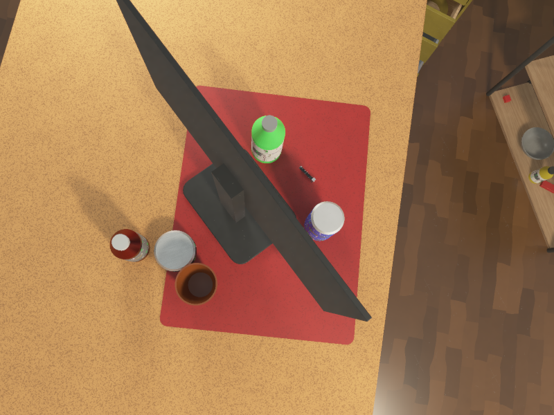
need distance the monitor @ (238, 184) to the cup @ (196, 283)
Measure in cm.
32.9 cm

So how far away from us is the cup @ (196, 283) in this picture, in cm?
101.2 cm

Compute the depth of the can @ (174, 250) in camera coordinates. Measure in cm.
99.1 cm

